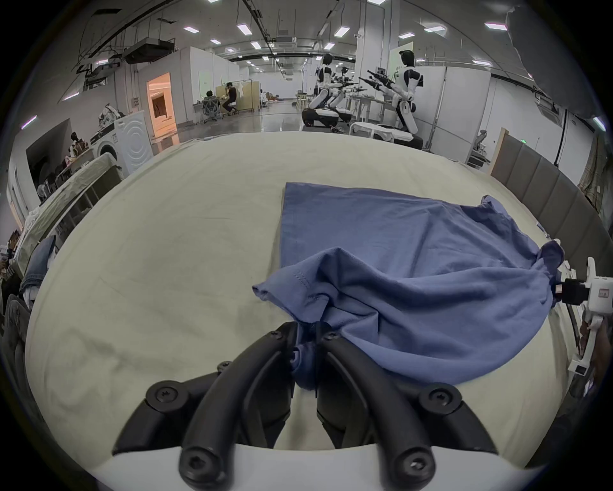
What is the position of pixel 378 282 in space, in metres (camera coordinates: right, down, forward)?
(0.058, 0.029, 0.137)

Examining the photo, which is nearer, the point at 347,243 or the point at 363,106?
the point at 347,243

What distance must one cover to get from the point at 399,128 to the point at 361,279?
308.4 centimetres

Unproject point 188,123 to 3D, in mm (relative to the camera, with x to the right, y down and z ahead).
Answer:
(-4175, -4350, 4551)

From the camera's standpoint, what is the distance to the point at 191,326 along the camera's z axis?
0.13 meters

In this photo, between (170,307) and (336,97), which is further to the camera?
(336,97)

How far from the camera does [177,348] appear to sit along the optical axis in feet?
0.38

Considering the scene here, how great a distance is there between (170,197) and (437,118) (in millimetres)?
3802

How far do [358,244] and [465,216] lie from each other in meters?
0.28

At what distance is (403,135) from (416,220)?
2378 mm

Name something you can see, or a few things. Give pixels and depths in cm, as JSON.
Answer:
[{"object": "blue cloth", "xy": [397, 282], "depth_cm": 13.4}]

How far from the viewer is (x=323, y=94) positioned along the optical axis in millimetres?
2660

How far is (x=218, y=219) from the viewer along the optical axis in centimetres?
24.0

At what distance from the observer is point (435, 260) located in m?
0.18

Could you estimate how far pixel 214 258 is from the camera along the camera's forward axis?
0.622 feet

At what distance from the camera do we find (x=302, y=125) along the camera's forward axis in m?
3.38

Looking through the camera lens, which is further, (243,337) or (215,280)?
(215,280)

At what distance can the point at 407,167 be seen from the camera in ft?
1.50
